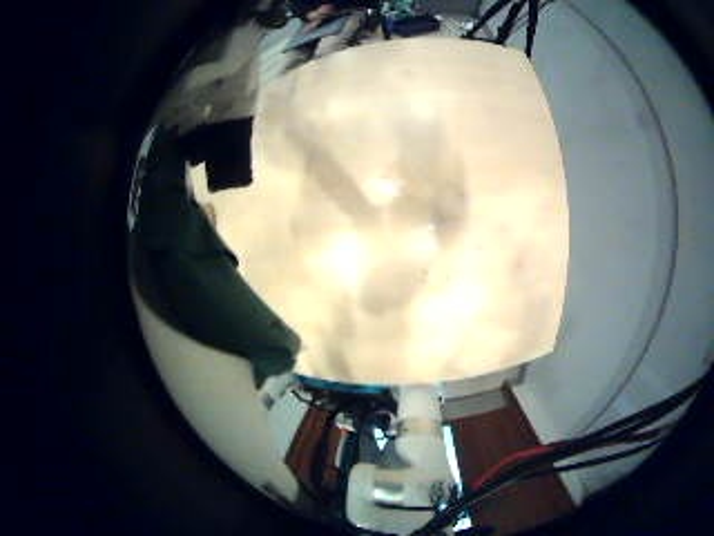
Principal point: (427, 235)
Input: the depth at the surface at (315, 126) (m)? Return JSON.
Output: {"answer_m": 0.240}
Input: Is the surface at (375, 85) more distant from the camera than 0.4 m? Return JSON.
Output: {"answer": false}
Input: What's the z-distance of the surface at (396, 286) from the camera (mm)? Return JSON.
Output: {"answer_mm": 274}
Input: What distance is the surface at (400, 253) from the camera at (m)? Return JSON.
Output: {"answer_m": 0.269}
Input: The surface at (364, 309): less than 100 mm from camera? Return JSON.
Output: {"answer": false}
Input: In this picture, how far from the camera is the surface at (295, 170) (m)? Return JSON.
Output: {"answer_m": 0.246}
